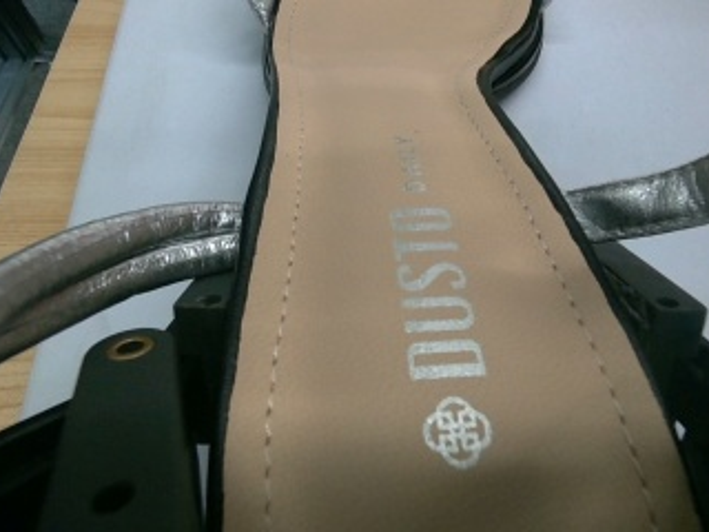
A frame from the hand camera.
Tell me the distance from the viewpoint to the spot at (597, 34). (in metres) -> about 0.160 m
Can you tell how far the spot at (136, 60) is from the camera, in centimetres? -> about 15.7 cm
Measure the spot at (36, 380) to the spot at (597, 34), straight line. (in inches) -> about 7.6 in
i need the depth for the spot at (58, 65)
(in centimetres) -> about 18.6 cm
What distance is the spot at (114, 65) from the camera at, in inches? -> about 6.2 in
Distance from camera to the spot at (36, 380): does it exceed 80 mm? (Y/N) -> Y
